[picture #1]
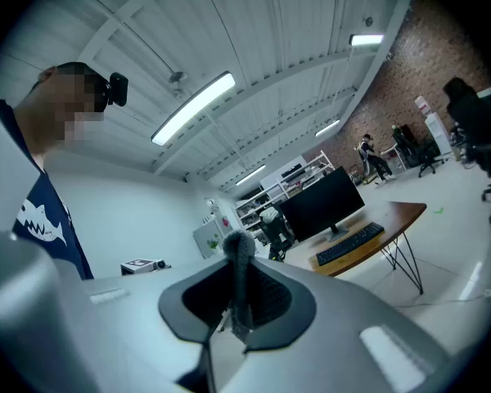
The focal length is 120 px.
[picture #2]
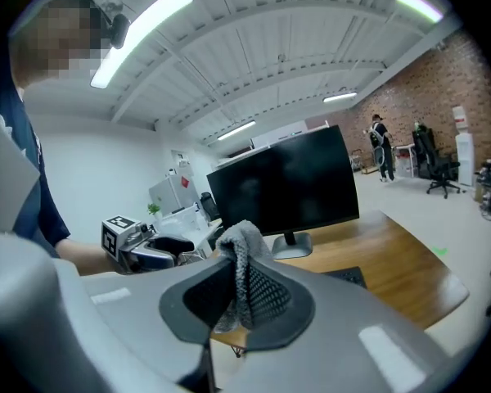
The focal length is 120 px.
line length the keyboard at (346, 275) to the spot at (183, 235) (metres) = 1.15
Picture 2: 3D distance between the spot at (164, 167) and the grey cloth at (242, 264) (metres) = 2.66
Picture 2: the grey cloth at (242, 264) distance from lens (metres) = 0.09
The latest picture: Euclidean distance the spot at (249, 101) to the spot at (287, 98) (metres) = 1.23
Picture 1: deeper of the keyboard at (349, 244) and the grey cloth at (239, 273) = keyboard
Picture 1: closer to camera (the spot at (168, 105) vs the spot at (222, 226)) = spot at (168, 105)
